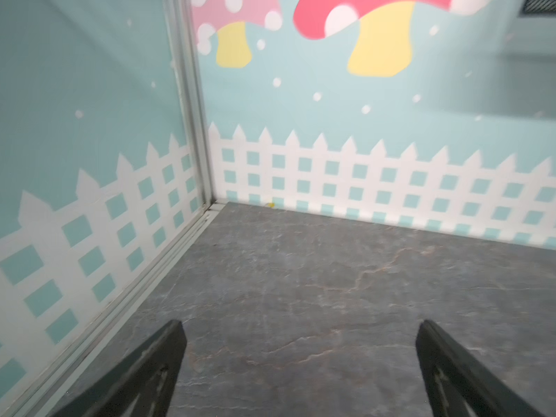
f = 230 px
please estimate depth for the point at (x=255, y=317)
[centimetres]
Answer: 31.4
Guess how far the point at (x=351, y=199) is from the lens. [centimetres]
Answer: 52.1
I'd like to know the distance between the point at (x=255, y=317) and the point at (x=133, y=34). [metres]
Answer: 0.424
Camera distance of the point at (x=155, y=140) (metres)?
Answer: 0.434
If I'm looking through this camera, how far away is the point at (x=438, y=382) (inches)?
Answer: 3.1
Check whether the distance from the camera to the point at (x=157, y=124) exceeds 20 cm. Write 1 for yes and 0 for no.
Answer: 1
